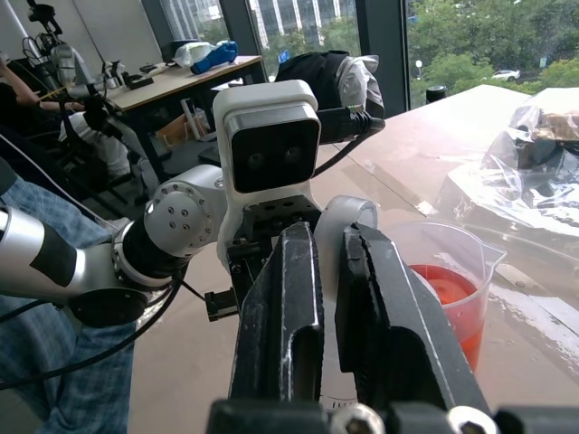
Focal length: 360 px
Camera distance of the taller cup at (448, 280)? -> around 27.7 cm
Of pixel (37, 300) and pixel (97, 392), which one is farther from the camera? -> pixel (97, 392)
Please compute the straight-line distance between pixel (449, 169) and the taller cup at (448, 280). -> around 29.9 cm
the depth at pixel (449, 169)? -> around 52.6 cm
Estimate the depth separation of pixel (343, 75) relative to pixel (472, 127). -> around 40.1 cm
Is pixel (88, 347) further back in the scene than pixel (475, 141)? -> yes
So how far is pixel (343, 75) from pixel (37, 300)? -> around 93.2 cm
